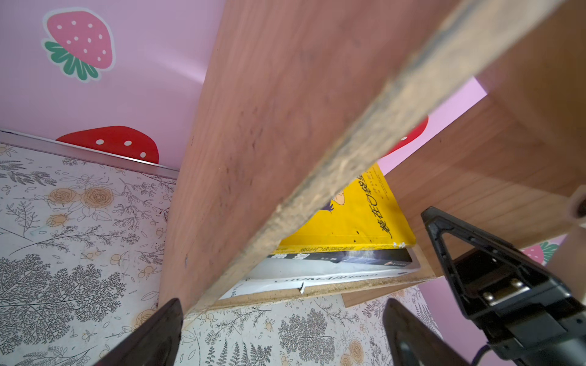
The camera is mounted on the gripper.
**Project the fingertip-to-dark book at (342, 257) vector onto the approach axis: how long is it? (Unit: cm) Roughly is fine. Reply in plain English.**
The approach depth from the fingertips to the dark book at (342, 257) is about 7 centimetres.

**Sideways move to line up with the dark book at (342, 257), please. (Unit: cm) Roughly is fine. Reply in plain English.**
The side-to-side move that centers the gripper on the dark book at (342, 257) is 5 centimetres to the right.

